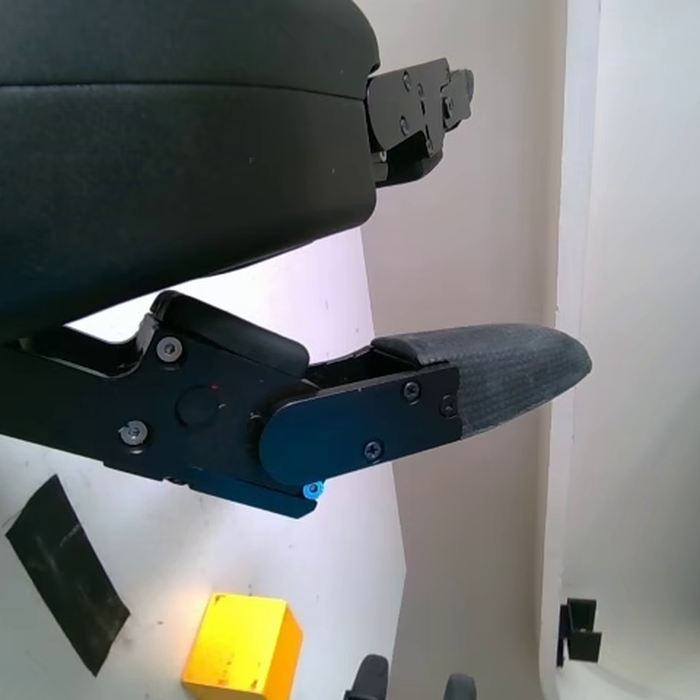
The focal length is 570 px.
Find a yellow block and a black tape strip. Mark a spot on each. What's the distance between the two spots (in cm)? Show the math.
Yellow block: pixel (248, 642), depth ≈ 29.4 cm
Black tape strip: pixel (47, 538), depth ≈ 19.6 cm
Offset across the image ≈ 10.3 cm
Depth offset = 29.4 − 19.6 = 9.8 cm
Distance = √(offset across the image² + depth offset²) = √(10.3² + 9.8²) = 14.2 cm
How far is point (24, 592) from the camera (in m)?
0.186
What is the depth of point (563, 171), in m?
0.524
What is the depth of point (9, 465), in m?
0.182
